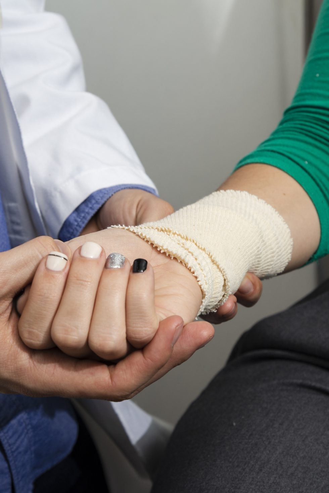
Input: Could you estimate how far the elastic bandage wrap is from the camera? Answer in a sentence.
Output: The camera sees the elastic bandage wrap at a depth of 42.1 centimetres.
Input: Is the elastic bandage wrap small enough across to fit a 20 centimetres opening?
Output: yes
